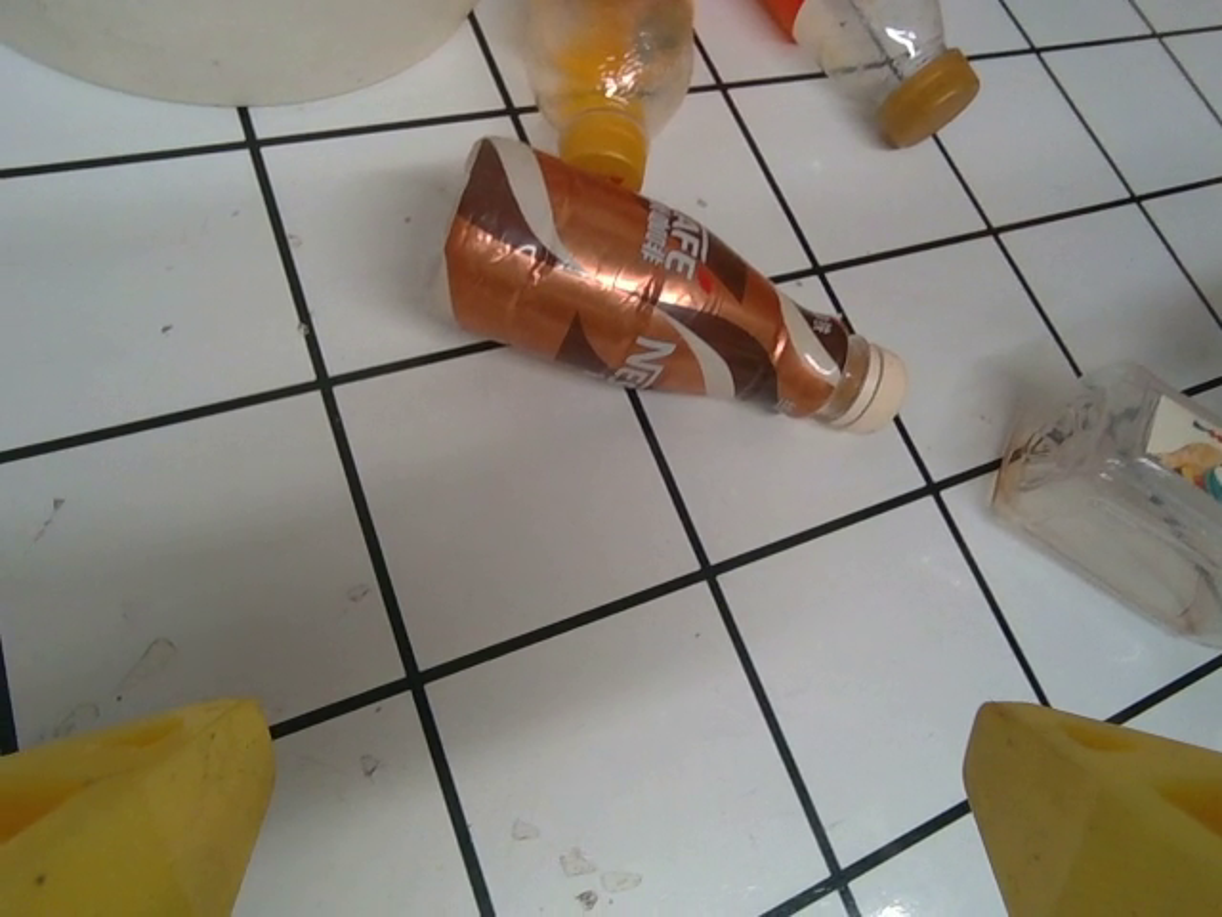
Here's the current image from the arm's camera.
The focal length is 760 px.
### With the gripper opened to 0.03 m, will the copper-labelled bottle at (650, 306) fit between the fingers? Return JSON.
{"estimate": false}

### The copper-labelled bottle at (650, 306) — depth? Use meters. Return JSON.
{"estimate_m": 0.226}

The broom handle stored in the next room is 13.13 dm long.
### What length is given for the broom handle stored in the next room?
The broom handle is given as 13.13 dm long.

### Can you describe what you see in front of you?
I see a white tiled floor with dark grout lines and some specks of debris on it. Several plastic bottles lie on the tiles, including one with a shiny brown and copper wrapper, along with a clear plastic container on the right. Two yellow gripper fingers show at the lower corners, and part of a large pale rounded object is at the top left.

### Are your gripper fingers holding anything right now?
No, nothing is held between my gripper fingers.

